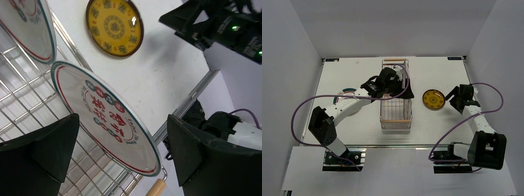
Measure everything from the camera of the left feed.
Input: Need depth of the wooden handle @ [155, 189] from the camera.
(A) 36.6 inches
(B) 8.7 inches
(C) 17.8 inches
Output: B
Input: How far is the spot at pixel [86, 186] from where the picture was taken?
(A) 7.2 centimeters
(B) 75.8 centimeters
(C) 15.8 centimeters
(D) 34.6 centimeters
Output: D
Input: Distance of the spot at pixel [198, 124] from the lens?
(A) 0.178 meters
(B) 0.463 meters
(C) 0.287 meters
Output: B
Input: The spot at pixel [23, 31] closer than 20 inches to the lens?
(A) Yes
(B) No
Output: A
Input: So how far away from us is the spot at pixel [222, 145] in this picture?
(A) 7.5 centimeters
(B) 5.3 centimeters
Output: A
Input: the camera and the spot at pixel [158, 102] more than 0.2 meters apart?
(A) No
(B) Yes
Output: B
